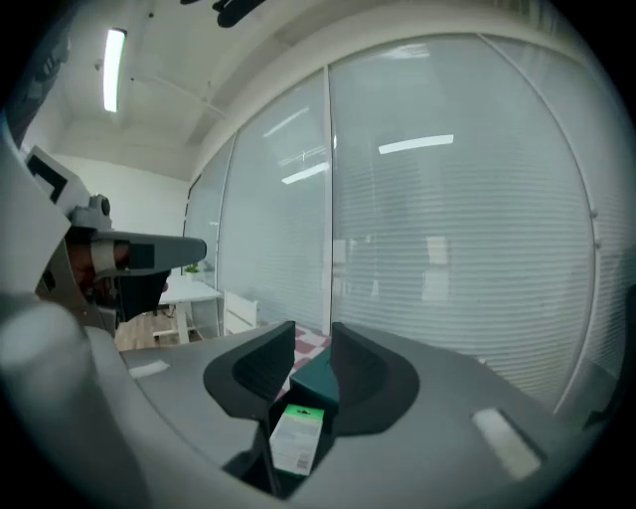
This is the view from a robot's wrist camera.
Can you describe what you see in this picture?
A fisheye view shows my black gripper jaws with a small white and green package and a dark teal object between them, in a white room with large glass partitions and blinds.
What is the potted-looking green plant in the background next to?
It is by the white table, near the glass partition.
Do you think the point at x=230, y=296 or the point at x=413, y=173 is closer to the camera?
point at x=413, y=173
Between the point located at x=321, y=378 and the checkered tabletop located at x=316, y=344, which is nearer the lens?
point located at x=321, y=378
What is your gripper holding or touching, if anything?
A white package with a green top edge and a dark teal object are between my jaws.
